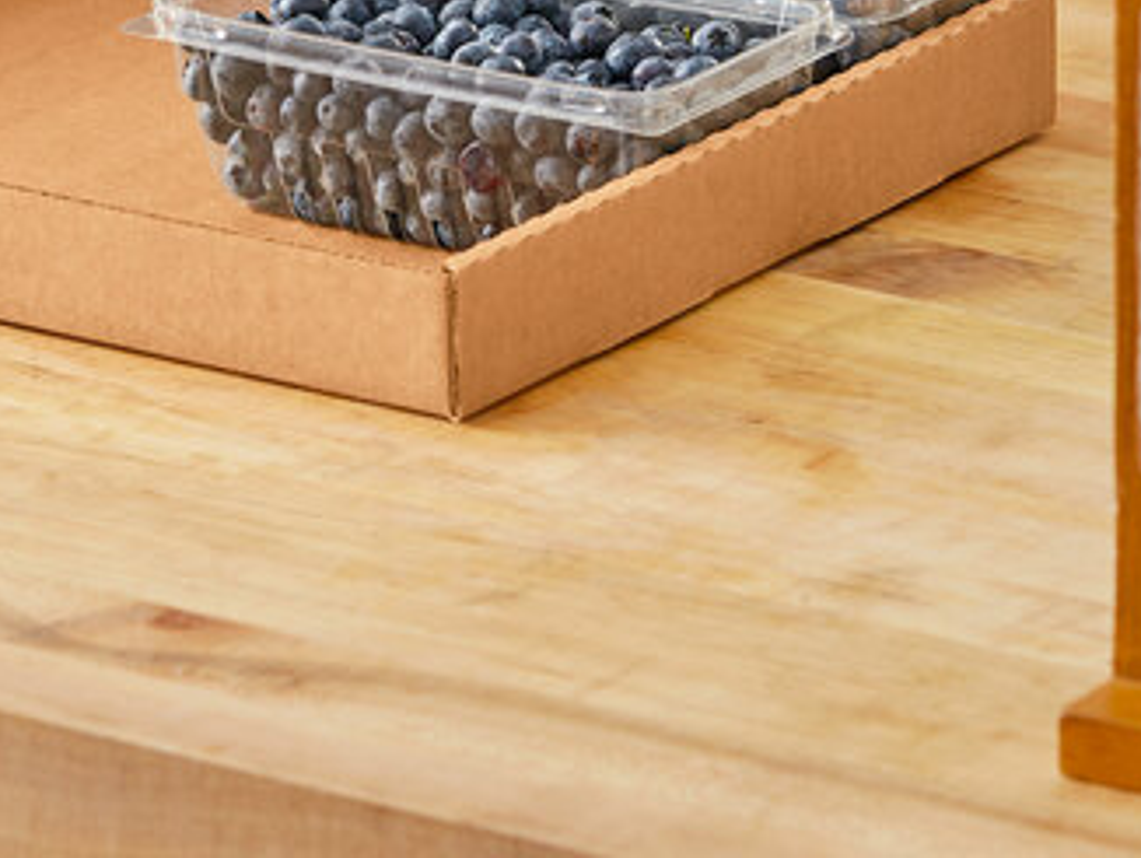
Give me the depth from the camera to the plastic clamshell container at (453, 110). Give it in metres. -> ~1.65 m.
